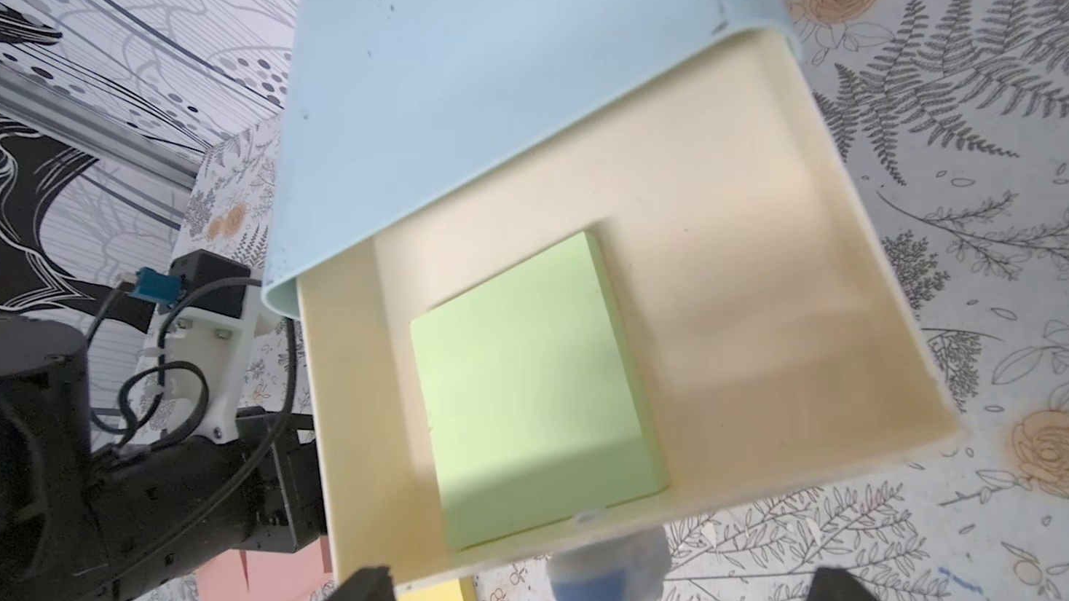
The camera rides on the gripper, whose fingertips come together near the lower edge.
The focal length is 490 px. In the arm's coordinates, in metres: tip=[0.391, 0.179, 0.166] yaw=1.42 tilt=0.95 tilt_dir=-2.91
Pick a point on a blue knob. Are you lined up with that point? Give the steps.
Blue knob: at (608, 580)
Going straight down, the gripper lands at: (662, 583)
Gap right in the picture ≈ -0.008 m
Gap up in the picture ≈ 0.001 m
Picture right, in the arm's axes = (cos(yaw), sin(yaw)) = (cos(1.42), sin(1.42)) = (0.150, 0.989)
Picture up, in the arm's axes = (-sin(yaw), cos(yaw)) = (-0.989, 0.150)
Move = gap right × picture right + gap up × picture up = -0.008 × (0.150, 0.989) + 0.001 × (-0.989, 0.150) = (-0.002, -0.008) m
Target = tip + move = (0.391, 0.179) + (-0.002, -0.008) = (0.389, 0.171) m
Length of the move = √((-0.002)² + (-0.008)²) = 0.008 m
Lined up (within 0.02 m)? 0.008 < 0.02, so yes
